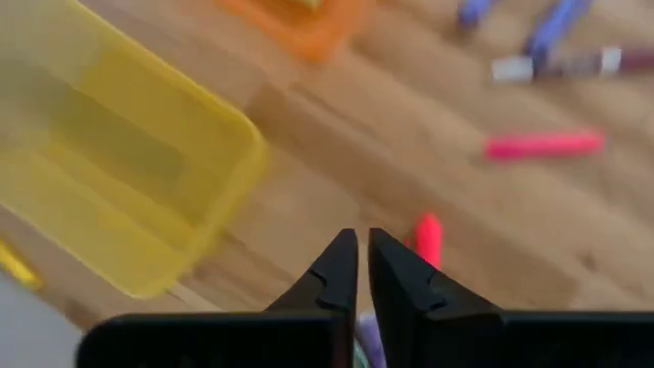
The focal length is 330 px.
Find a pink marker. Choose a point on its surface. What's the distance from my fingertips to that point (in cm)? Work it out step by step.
Where the fingertips would meet: pixel (363, 242), depth ~ 10.9 cm
Pink marker: pixel (541, 145), depth ~ 24.4 cm
Forward = object depth - fingertip depth = 24.4 - 10.9 = 13.5 cm
Right of the fingertips ~ 14.5 cm
Down from the fingertips ~ -4.8 cm
Total distance = sqrt(forward**2 + right**2 + down**2) = sqrt(13.5**2 + 14.5**2 + (-4.8)**2) = 20.4 cm
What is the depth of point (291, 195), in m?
0.25
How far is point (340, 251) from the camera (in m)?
0.09
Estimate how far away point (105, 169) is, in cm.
25.8
